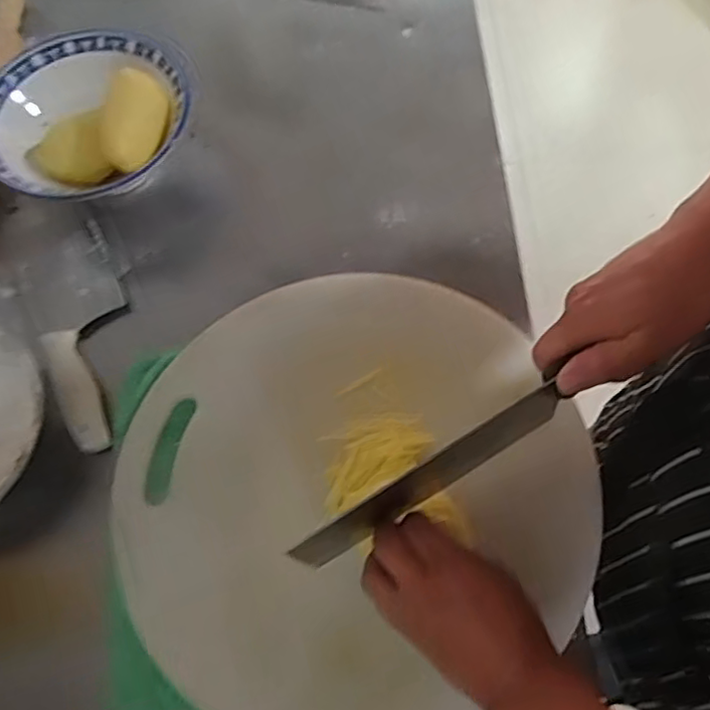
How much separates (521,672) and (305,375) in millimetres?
280

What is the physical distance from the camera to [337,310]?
547mm

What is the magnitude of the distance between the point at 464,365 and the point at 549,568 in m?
0.174

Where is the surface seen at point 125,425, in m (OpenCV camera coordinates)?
(-0.195, 0.061, 0.527)

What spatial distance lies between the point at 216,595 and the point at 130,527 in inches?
3.49

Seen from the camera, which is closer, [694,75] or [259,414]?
[259,414]

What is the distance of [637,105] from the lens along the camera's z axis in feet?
5.770

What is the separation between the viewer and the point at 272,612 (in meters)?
0.423

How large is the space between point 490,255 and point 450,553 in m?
0.301

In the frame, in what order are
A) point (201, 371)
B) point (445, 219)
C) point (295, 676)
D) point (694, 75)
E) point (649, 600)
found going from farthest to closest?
point (694, 75) → point (445, 219) → point (201, 371) → point (649, 600) → point (295, 676)

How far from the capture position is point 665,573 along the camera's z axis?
411mm

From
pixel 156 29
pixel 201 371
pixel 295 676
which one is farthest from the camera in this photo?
pixel 156 29

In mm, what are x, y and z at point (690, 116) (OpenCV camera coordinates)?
(968, -687, 1730)

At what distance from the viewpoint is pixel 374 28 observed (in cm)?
70.7

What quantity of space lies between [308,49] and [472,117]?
0.201 metres

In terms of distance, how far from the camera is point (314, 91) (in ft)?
2.223

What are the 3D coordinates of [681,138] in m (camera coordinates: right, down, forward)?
(0.935, -0.618, 1.717)

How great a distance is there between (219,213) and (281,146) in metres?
0.099

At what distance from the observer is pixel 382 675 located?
40.3 centimetres

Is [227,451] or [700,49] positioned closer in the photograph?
[227,451]

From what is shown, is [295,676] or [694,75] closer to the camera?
[295,676]

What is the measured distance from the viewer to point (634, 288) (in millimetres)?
350

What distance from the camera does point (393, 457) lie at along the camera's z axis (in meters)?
0.474
